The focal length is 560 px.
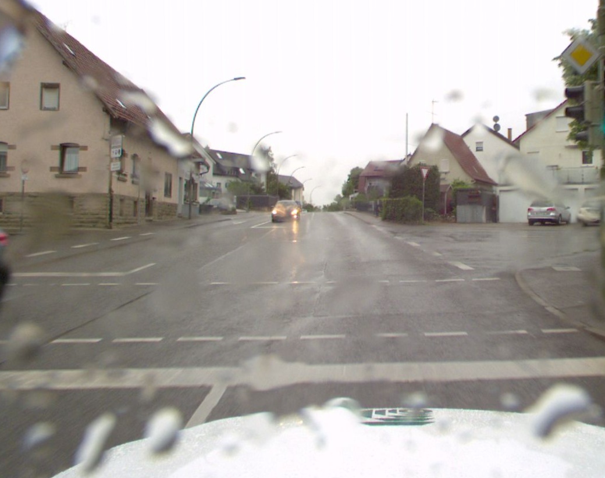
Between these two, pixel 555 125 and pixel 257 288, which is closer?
pixel 257 288

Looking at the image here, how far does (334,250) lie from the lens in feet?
54.1

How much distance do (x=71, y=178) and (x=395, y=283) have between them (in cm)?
2212

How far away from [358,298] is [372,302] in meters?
0.38

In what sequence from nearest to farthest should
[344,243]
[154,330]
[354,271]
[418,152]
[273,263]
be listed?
[154,330], [354,271], [273,263], [344,243], [418,152]

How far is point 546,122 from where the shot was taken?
4036 centimetres

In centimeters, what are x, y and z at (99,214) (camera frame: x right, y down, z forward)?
(-927, -121, 2801)

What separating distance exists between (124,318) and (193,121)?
112ft

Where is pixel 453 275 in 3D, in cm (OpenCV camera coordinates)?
(302, 70, 1088)

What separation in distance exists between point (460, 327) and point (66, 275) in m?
8.63

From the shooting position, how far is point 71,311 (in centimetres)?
863

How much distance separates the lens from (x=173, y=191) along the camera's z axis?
39.9 metres

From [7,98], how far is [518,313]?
32761mm

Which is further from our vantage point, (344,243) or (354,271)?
(344,243)

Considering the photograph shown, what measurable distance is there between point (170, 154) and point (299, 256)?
85.5ft

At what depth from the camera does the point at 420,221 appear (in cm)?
3127

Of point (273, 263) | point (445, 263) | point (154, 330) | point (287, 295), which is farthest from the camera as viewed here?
point (273, 263)

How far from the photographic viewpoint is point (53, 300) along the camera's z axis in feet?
31.0

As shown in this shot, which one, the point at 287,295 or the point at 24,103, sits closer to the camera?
the point at 287,295

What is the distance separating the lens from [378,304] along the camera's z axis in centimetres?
817

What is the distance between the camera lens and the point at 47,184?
92.2 feet

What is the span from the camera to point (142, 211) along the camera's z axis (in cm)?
3321

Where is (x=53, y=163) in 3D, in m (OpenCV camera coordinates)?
(-11.40, -3.60, 28.10)
